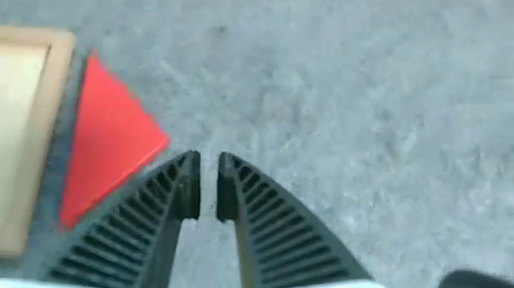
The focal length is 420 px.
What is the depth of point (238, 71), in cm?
25.0
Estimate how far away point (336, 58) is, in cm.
26.1
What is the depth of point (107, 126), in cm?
22.0
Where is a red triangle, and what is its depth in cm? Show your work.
Location: (117, 137)
Edges: (74, 139), (156, 154)
Size in pixels = √((156 − 74)² + (154 − 139)²) = 83 px
Real size ≈ 4.3 cm
Distance = focal length × real size / size in pixels = 420 × 4.3 / 83 = 21.8 cm
